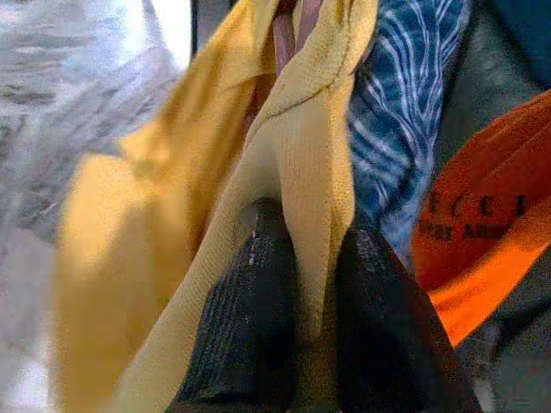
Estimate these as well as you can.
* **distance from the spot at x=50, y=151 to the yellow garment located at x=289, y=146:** 43.8 in.
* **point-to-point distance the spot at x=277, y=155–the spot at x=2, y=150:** 46.4 in.
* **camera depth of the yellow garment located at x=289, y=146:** 3.2 in.
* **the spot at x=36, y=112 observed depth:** 42.6 in.
